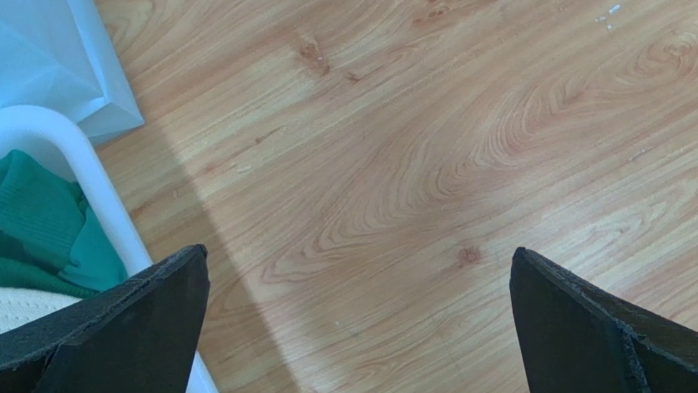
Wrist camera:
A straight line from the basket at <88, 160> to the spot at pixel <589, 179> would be 11.7 inches long.
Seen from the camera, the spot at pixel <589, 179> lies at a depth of 13.9 inches.
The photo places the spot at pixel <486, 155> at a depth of 14.1 inches.
